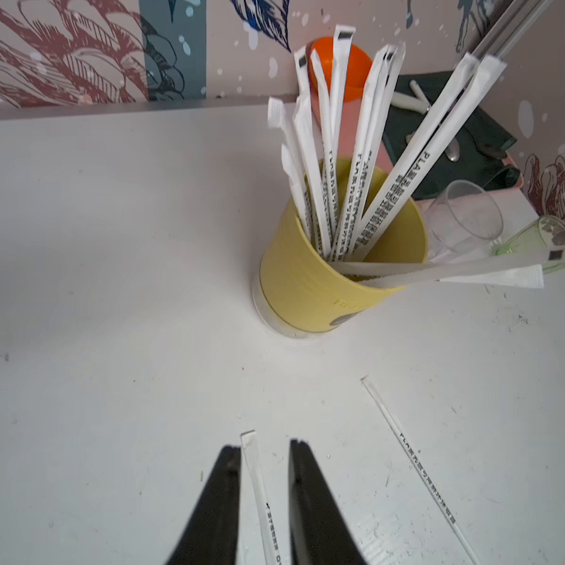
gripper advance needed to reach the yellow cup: 16cm.
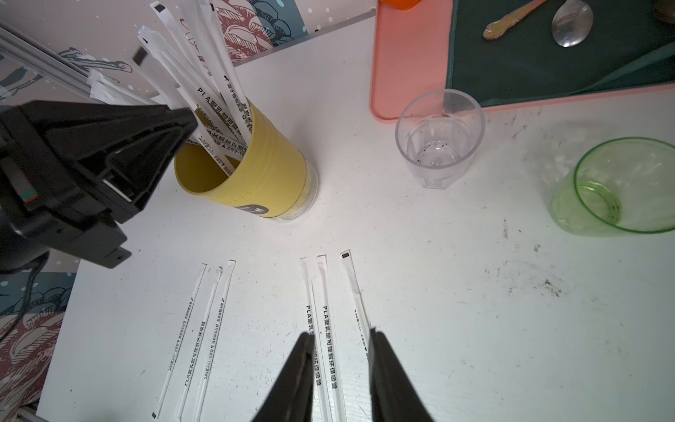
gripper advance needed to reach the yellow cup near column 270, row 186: 20cm.
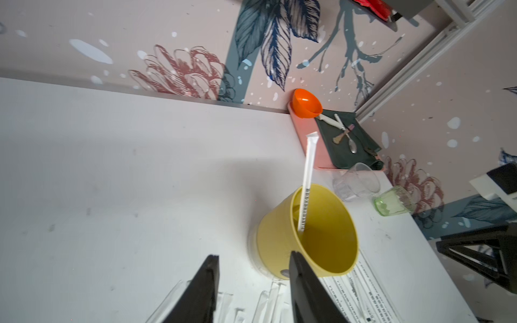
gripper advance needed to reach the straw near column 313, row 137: 15cm.
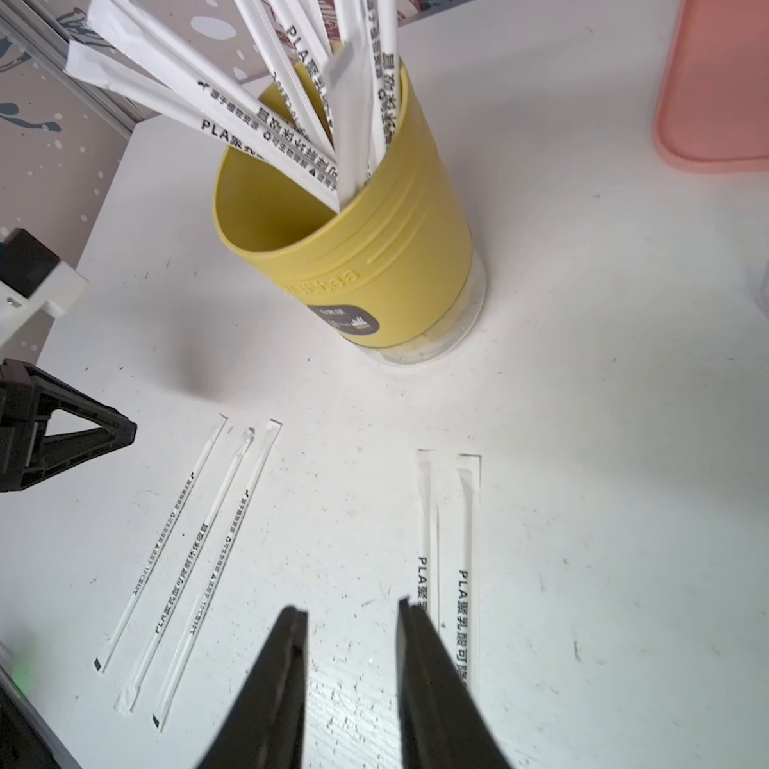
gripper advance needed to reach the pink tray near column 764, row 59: 25cm.
